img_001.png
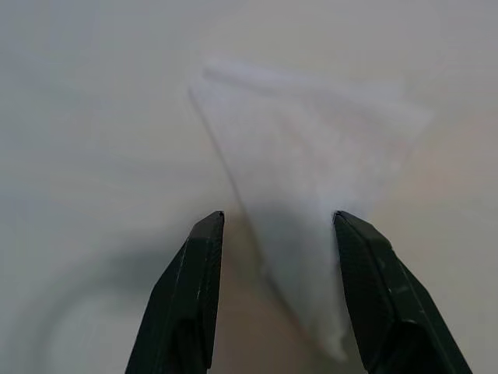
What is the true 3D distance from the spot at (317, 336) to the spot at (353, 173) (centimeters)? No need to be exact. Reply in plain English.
Just about 5 cm.
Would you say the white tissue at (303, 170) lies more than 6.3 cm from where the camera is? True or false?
true
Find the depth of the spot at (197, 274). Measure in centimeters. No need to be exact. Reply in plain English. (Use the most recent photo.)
It's about 7 cm away.
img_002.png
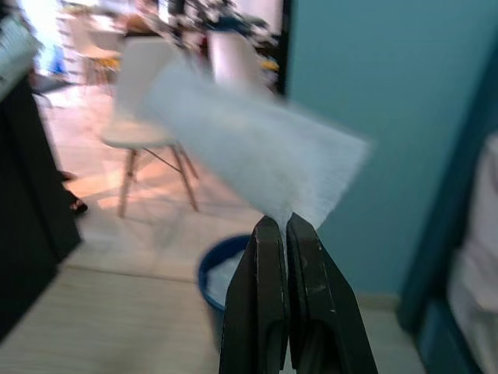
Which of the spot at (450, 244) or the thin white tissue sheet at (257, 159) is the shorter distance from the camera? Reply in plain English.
The thin white tissue sheet at (257, 159) sits closer.
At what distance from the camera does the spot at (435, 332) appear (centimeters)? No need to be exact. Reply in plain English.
Looks like 83 cm.
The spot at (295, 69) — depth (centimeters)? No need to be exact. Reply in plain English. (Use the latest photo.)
Somewhere near 71 cm.
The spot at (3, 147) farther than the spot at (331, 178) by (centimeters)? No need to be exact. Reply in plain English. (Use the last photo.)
The spot at (3, 147) sits 77 cm further back.
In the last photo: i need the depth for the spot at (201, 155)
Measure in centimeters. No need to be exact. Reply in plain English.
That's 13 cm.
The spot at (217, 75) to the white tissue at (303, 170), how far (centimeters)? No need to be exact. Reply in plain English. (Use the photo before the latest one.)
That's roughly 5 cm.
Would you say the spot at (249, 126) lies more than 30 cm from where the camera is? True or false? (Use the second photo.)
false
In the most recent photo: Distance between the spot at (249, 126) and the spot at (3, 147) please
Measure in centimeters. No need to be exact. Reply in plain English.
Straight line: 104 cm.
